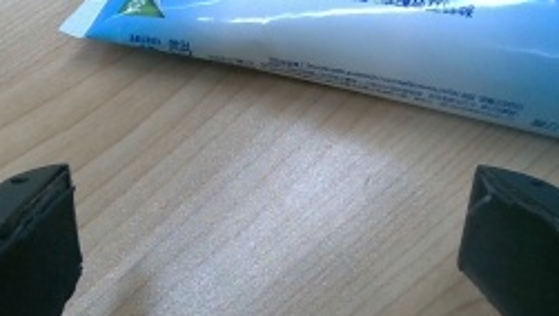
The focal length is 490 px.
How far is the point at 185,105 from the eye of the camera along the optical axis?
0.477 feet

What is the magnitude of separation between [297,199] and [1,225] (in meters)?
0.078

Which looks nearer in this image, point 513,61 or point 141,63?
point 513,61

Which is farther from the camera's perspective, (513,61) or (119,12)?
(119,12)

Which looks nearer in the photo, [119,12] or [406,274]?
[406,274]

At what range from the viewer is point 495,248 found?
0.092 m

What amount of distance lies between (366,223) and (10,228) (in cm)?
8.7

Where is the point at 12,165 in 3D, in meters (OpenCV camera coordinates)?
(-0.077, 0.002, 0.134)

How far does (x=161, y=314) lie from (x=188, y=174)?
0.039 metres

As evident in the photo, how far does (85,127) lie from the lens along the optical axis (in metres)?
0.141

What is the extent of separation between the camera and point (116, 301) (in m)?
0.117

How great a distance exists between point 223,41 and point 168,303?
7.3 cm

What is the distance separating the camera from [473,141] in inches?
5.60

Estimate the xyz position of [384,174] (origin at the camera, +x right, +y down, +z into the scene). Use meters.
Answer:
(0.029, 0.005, 0.136)

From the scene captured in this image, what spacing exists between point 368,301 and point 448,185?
4.0cm

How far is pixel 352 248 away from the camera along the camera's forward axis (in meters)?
0.126

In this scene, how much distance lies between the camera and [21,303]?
0.233ft

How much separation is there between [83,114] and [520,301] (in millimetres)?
122

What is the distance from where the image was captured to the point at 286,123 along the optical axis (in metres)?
0.143

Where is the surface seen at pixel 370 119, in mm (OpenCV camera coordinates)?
(26, -11, 145)

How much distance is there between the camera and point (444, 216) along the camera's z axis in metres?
0.131
